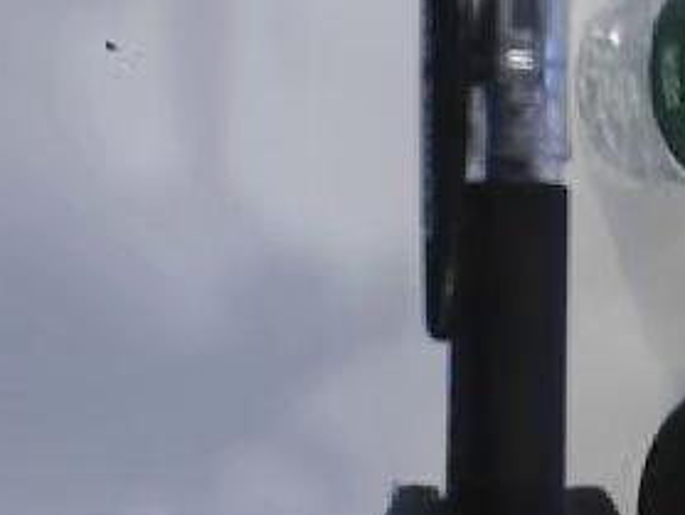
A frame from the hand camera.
The vector from the pen near (x=496, y=218) to the spot at pixel (x=62, y=336) has a length of 16.6 centimeters.
The vector from the spot at pixel (x=390, y=72) to the spot at pixel (x=92, y=400) has a length of 11.4 centimeters.
The vector from the spot at pixel (x=139, y=242) to the spot at pixel (x=442, y=314) has a length of 16.6 centimeters.
The vector from the spot at pixel (x=444, y=134) to the spot at pixel (x=87, y=225) has a length of 16.3 centimeters.
From the lens, the pen near (x=496, y=218) is about 10.5 centimeters away.
The photo places the spot at pixel (x=442, y=314) at a depth of 10.8 centimeters.
Seen from the camera, of the spot at pixel (x=87, y=225) and the spot at pixel (x=444, y=134) the further one is the spot at pixel (x=87, y=225).
Relative to the spot at pixel (x=139, y=242), the spot at pixel (x=390, y=72) is further back by 4.7 centimeters.
